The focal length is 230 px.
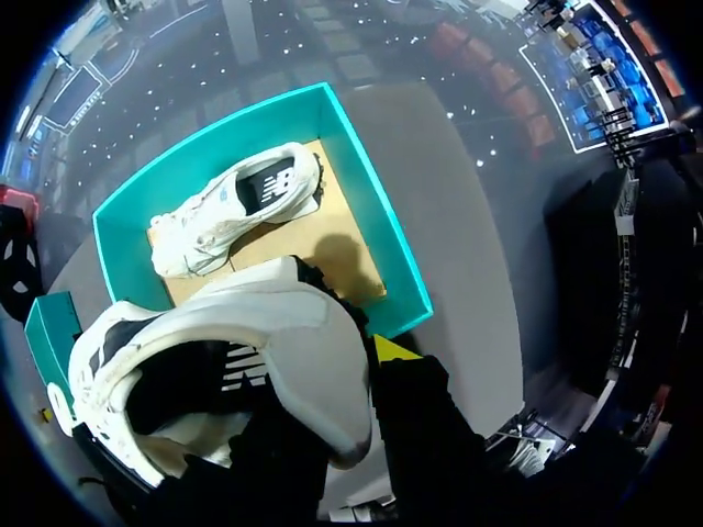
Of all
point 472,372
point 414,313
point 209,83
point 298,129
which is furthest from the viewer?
point 472,372

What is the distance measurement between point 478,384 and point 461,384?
58 millimetres

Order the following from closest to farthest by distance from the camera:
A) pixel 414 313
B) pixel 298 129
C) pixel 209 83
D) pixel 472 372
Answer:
pixel 414 313 → pixel 298 129 → pixel 209 83 → pixel 472 372

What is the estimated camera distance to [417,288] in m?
0.24

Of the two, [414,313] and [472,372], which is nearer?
[414,313]

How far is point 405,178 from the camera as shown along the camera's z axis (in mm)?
391

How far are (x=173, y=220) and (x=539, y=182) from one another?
80.4 centimetres

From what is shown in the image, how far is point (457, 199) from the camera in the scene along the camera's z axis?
1.347ft

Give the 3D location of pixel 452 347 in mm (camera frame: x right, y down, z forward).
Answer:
(197, 189, 413)

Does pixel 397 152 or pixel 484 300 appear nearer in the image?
pixel 397 152

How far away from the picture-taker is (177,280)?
1.012 ft

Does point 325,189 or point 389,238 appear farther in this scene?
point 325,189

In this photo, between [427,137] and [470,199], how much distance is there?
0.15m

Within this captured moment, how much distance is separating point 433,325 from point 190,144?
1.547ft

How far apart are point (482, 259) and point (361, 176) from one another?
0.32 metres

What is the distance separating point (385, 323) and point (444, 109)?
45.2 centimetres

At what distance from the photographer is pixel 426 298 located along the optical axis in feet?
0.80

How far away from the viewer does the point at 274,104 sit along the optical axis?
21.4 cm

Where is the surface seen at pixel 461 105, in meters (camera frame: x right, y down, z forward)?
(0.252, -0.345, 0.421)

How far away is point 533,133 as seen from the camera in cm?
47.5

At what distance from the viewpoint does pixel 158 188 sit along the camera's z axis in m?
0.23

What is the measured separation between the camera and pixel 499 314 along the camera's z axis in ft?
1.43

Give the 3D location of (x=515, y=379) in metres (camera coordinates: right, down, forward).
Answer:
(0.452, 0.352, 0.462)
